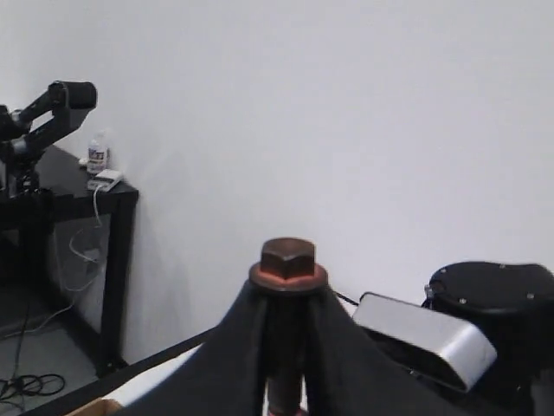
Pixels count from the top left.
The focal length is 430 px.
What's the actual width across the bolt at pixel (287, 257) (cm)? The bolt at pixel (287, 257): about 1.3 cm.
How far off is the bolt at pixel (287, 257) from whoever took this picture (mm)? About 103 mm from the camera.
